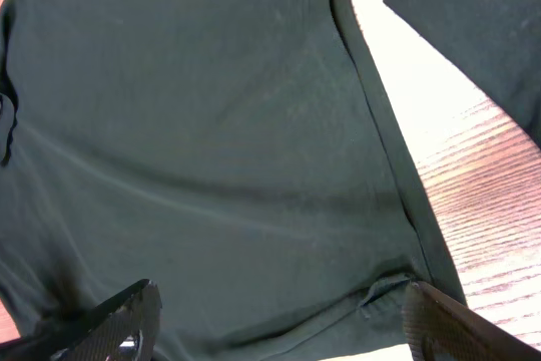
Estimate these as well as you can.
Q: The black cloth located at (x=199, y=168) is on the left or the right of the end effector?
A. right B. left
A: B
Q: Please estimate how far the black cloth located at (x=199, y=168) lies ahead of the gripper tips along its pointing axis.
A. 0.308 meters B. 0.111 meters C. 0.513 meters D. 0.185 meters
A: D
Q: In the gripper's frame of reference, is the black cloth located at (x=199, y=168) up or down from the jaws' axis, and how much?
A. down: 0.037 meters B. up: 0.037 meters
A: A
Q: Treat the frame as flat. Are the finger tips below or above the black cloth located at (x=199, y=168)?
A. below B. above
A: A
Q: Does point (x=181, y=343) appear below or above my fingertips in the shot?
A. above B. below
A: B
